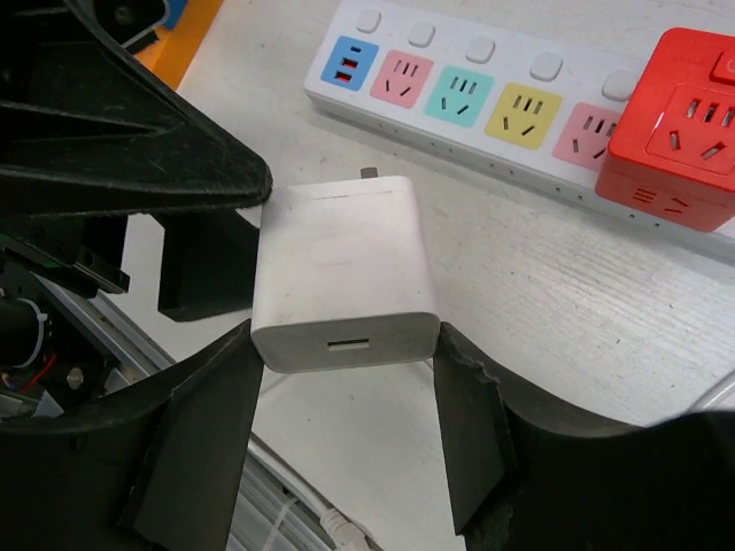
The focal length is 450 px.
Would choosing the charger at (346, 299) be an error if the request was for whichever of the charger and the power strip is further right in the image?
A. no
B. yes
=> B
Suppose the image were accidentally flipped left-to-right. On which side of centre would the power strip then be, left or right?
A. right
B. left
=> B
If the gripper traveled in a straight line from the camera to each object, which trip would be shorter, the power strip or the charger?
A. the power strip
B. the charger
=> B
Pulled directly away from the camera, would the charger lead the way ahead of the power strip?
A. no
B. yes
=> A
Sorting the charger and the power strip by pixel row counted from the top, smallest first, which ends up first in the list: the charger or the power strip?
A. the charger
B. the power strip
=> B
